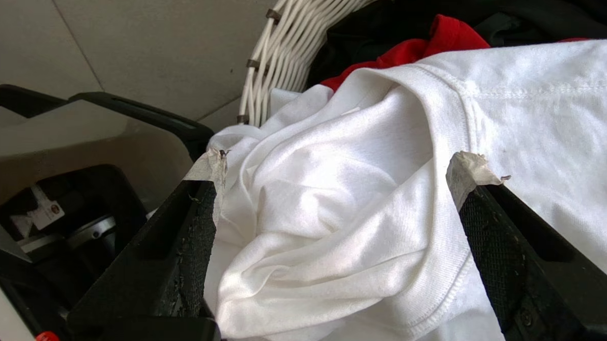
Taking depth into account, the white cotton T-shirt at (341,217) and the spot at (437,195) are 2 in apart.
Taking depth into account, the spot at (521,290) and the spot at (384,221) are 3 in apart.
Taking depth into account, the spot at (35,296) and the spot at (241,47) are 18 in apart.
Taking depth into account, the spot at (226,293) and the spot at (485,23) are 9 in apart.
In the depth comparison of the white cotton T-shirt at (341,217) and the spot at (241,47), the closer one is the white cotton T-shirt at (341,217).
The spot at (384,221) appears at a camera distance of 6 in.
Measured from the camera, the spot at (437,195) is 6 in away.
